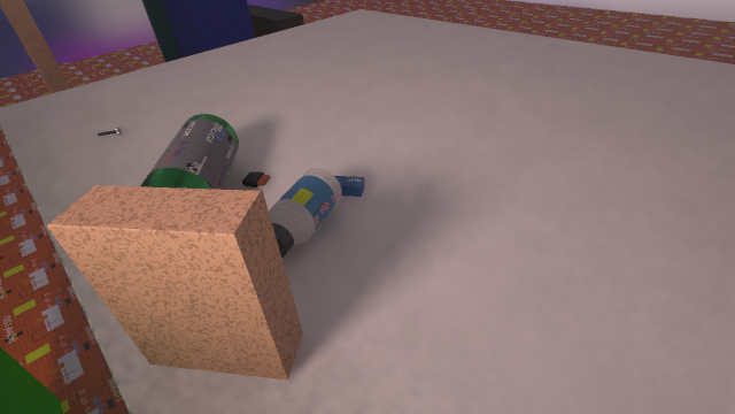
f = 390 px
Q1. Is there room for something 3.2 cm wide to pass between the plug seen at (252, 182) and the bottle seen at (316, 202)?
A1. Yes

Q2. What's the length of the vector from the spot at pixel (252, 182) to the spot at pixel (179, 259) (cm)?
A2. 26.0 cm

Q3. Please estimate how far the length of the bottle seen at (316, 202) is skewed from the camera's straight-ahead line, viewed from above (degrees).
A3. 26°

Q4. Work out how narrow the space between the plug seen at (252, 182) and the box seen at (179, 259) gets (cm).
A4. 18.5 cm

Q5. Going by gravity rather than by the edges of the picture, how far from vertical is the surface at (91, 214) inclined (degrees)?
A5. 90°

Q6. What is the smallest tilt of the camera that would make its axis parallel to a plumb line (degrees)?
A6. 52°

